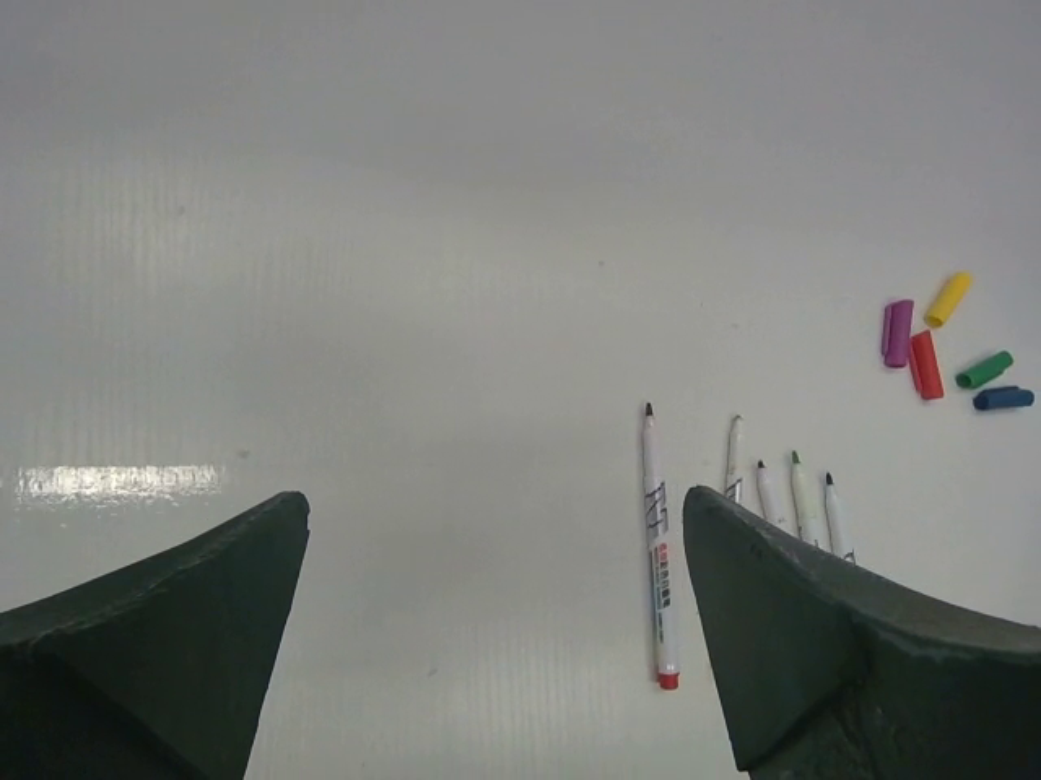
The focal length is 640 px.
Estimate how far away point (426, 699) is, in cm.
26.1
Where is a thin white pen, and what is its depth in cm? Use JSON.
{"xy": [810, 520], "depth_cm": 33.3}
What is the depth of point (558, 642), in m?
0.28
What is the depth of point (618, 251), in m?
0.32
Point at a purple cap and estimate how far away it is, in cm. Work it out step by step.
Location: (901, 309)
Edge pixels: (893, 368), (899, 301)
Span in pixels = sqrt((899 - 893)^2 + (368 - 301)^2) = 67 px
Real span ≈ 4.0 cm
Depth = focal length * real span / span in pixels = 640 * 4.0 / 67 = 38.2 cm
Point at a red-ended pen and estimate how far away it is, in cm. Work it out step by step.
Location: (656, 512)
Edge pixels: (647, 403), (670, 690)
Span in pixels = sqrt((670 - 647)^2 + (690 - 403)^2) = 288 px
Real span ≈ 13.5 cm
Depth = focal length * real span / span in pixels = 640 * 13.5 / 288 = 30.0 cm
